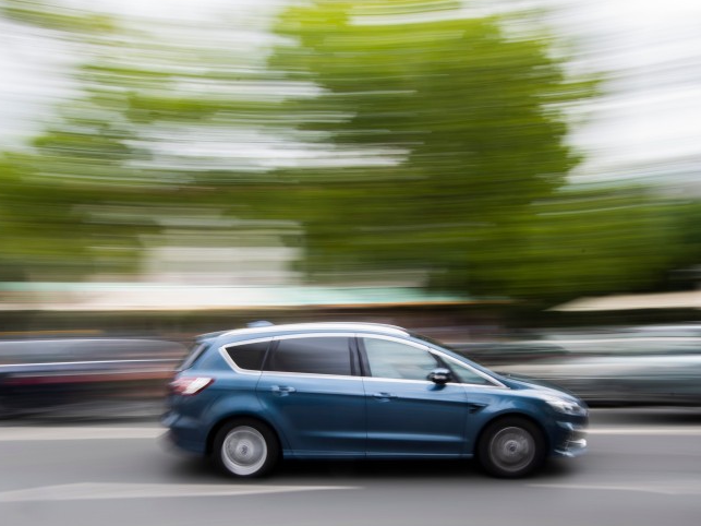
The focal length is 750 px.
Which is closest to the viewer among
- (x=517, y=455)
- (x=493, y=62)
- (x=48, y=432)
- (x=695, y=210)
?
(x=517, y=455)

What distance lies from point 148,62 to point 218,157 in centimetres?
265

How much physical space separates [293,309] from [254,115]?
16.9 ft

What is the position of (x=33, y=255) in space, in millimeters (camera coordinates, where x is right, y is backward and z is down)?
(-7605, -18346, -168)

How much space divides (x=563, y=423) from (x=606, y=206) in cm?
1207

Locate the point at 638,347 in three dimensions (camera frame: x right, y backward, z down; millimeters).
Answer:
(4025, -10430, 1181)

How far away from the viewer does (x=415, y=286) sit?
18.8 metres

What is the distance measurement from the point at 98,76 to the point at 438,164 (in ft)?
26.4

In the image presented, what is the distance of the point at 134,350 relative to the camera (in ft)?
35.3

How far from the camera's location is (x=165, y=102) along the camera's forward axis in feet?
57.6

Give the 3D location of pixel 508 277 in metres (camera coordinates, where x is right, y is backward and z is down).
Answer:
(3.77, -17.91, 0.35)

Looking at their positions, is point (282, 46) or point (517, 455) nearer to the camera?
point (517, 455)

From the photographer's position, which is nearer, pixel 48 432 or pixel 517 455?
pixel 517 455

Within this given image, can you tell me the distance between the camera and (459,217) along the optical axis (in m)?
17.8

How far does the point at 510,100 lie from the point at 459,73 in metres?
1.33

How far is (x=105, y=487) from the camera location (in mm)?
6679

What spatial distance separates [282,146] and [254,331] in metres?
11.4

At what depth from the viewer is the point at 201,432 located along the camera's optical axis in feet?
21.6

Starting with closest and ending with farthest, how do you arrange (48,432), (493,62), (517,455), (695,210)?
(517,455) → (48,432) → (493,62) → (695,210)

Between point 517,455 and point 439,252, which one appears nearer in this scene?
point 517,455

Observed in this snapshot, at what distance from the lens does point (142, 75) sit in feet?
57.4

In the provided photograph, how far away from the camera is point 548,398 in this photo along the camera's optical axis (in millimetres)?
6519

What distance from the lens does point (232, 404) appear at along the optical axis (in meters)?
6.56
